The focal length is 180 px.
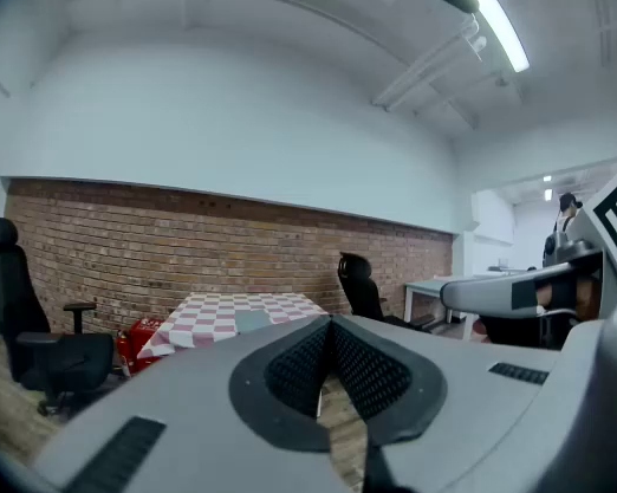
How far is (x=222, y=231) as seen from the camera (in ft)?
3.996

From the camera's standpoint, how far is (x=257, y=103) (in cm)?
113.2

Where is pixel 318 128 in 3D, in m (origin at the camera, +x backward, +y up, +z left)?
(-1.324, 1.002, -0.068)

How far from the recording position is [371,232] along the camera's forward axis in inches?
66.24

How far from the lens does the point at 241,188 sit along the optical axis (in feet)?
3.725

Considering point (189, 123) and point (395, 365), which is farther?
point (189, 123)

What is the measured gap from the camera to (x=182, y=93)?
0.925 m

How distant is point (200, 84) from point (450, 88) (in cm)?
277.9

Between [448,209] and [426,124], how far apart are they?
1334mm

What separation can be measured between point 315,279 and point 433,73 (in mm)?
2375

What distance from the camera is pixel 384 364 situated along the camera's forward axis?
6.3 cm

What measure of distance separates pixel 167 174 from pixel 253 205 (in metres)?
0.627

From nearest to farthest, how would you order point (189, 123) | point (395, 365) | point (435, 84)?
point (395, 365) < point (189, 123) < point (435, 84)

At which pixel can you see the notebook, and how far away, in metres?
(253, 319), 0.829 metres

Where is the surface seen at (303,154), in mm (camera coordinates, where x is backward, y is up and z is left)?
(-1282, 715, 52)

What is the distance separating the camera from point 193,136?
3.264ft

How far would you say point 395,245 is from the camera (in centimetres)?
181.0

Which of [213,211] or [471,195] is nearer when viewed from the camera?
[213,211]
